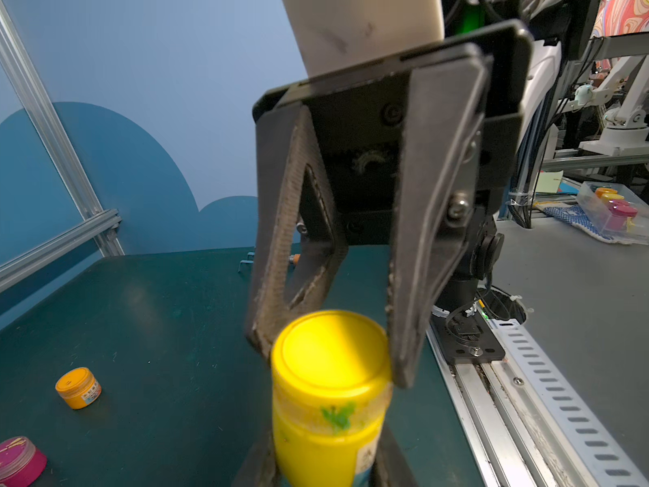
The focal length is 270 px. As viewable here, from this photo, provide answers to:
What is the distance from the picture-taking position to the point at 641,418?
0.261 meters

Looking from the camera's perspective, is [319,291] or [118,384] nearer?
[319,291]

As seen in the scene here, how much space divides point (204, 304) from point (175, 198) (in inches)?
11.76

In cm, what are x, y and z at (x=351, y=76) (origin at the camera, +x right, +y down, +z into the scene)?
(1.0, -5.7, 10.4)

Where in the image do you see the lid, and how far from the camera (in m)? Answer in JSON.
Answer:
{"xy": [330, 350], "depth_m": 0.068}

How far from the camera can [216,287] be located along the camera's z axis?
49.5 centimetres

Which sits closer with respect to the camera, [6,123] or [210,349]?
[210,349]

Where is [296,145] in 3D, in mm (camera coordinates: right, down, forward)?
(-10, -32, 99)

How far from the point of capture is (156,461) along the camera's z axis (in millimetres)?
245

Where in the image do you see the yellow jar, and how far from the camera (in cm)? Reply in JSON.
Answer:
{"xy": [323, 434], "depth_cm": 5.9}

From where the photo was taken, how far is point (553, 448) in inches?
9.51

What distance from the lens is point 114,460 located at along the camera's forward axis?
248 millimetres

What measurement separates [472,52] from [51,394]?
0.500 m

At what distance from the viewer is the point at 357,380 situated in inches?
2.39

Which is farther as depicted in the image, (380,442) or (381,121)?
(381,121)

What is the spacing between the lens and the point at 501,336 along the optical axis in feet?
1.182

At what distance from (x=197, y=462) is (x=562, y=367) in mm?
414

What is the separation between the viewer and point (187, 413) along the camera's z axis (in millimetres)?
287

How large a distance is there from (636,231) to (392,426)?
23.92 inches
